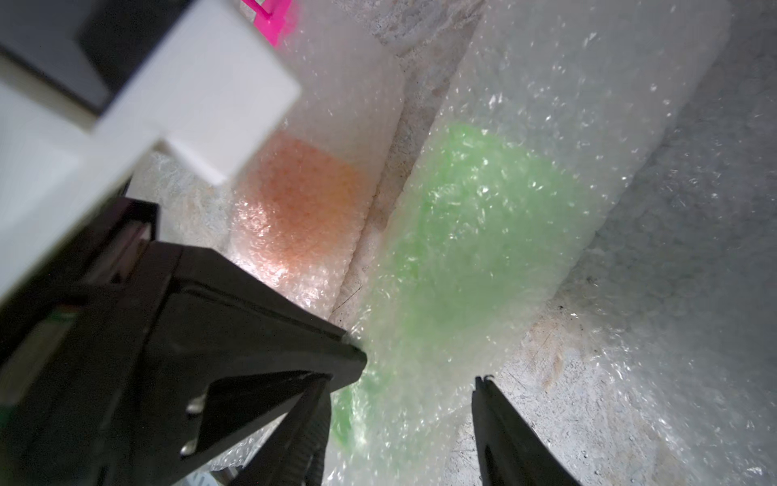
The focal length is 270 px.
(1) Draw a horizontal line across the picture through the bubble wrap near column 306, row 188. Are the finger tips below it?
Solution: yes
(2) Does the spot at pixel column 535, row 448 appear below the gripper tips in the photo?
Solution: yes
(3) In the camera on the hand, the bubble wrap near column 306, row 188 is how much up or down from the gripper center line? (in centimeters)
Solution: 3.4 cm up
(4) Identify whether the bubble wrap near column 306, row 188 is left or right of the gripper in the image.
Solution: left
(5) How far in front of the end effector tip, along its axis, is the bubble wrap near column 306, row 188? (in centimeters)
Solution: around 12.0 cm
